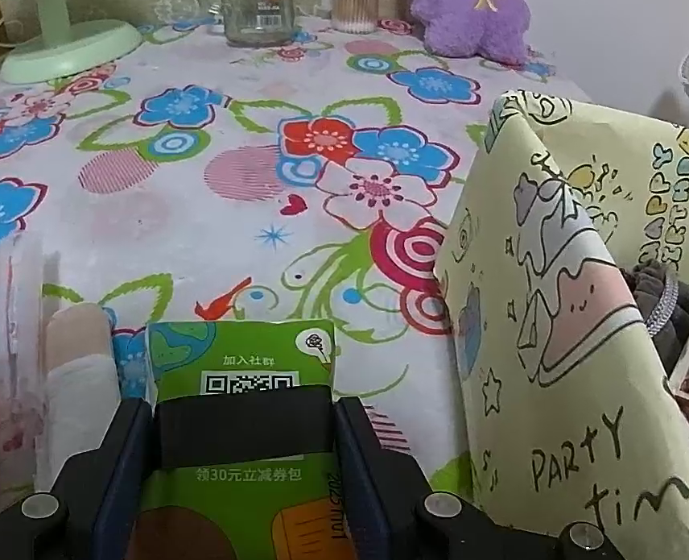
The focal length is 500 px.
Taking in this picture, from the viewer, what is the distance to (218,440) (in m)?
0.103

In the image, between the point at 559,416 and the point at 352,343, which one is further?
the point at 352,343

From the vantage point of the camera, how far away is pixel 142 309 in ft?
0.667

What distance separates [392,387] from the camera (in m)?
0.186

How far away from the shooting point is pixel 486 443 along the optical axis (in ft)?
0.459

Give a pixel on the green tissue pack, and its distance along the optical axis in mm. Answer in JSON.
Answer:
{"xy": [244, 512], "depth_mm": 94}

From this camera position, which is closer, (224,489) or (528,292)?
(224,489)

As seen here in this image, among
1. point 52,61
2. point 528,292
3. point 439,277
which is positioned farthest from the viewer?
point 52,61

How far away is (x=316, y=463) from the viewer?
10.4cm

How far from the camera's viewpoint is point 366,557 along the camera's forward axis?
8.1cm

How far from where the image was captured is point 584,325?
0.305ft

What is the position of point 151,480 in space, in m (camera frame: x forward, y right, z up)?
(0.097, -0.041, -0.044)

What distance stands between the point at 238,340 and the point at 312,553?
0.056 metres

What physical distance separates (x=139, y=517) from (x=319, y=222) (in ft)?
0.607

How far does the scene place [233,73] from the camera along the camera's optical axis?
0.410m

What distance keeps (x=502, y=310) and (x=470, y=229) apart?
44 mm

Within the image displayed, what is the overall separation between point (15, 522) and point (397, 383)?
0.146m

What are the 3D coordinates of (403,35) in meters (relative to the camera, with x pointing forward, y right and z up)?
(0.527, 0.080, 0.281)
